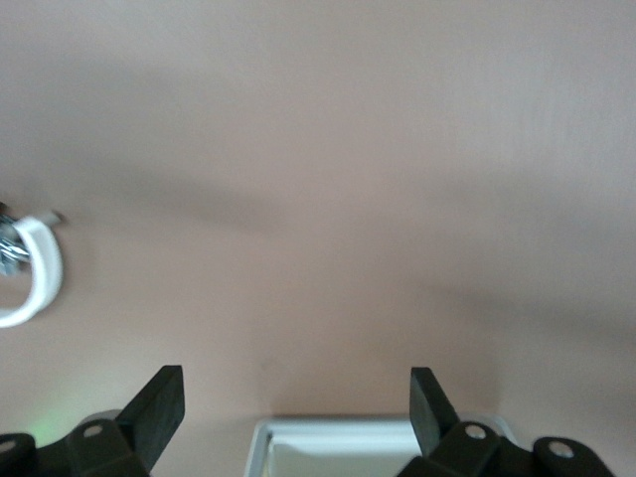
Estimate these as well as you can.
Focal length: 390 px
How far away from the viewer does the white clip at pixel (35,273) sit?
Roughly 0.385 metres from the viewpoint.
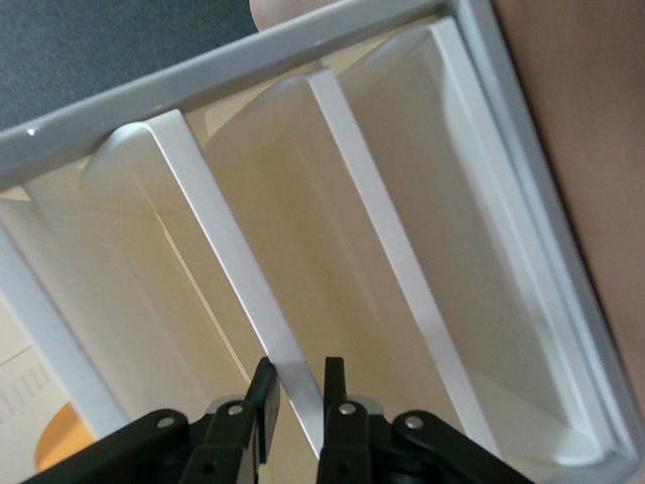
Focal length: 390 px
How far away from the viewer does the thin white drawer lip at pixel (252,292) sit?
Roughly 0.148 metres from the viewpoint.
